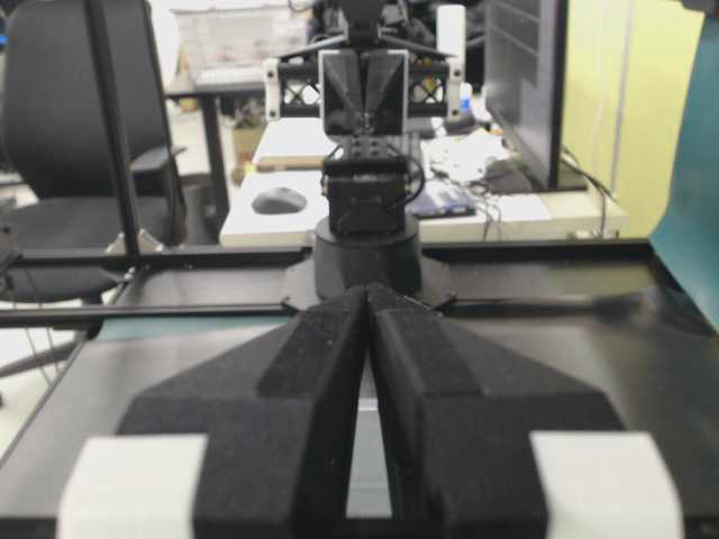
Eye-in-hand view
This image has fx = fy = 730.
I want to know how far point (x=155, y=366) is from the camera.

687 millimeters

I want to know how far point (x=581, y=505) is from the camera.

79 millimeters

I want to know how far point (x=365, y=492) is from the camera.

508 millimeters

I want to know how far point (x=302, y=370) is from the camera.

103 millimeters

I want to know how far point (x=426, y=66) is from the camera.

598 millimeters

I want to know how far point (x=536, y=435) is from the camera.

80 millimeters

